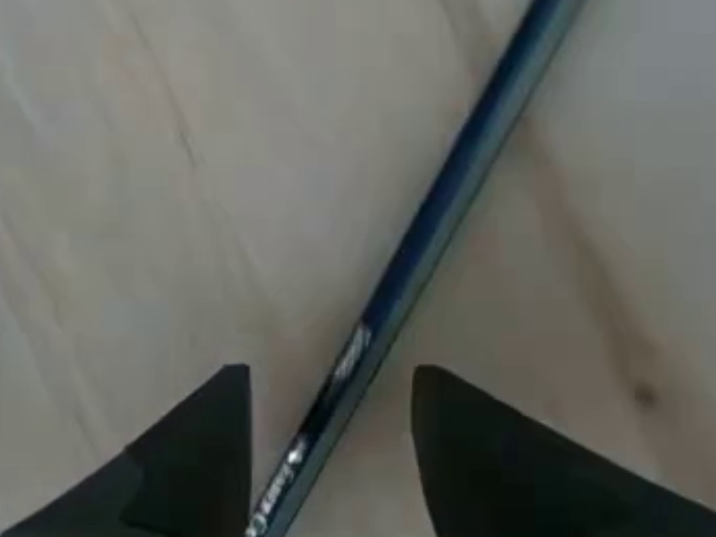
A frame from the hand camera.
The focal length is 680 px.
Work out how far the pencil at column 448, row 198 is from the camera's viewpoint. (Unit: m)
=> 0.111
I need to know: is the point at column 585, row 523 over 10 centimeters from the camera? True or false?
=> False
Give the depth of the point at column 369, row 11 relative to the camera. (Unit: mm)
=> 110
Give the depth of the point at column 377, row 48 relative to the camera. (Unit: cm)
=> 11.1
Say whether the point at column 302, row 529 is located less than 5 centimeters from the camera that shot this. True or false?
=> False
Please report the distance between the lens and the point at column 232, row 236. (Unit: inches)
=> 4.5
